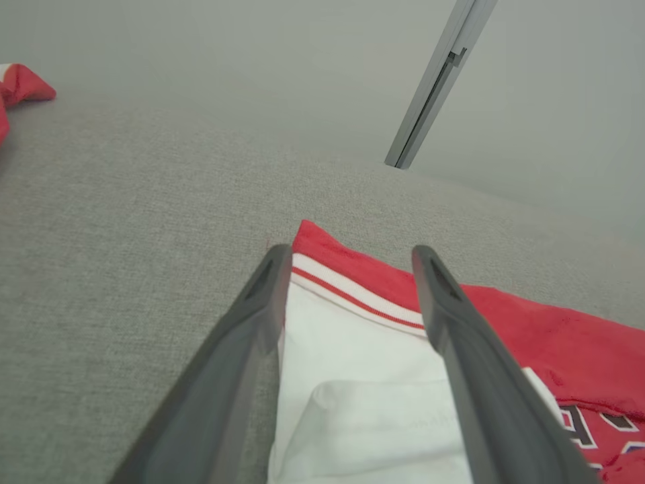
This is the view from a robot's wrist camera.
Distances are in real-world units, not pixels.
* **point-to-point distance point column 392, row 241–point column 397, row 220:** 37 millimeters.
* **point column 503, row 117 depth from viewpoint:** 650 millimeters.
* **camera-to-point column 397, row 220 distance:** 295 millimeters.
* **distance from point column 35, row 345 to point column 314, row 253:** 138 millimeters.
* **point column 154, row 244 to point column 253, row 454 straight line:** 127 millimeters.
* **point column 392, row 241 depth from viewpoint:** 266 millimeters.
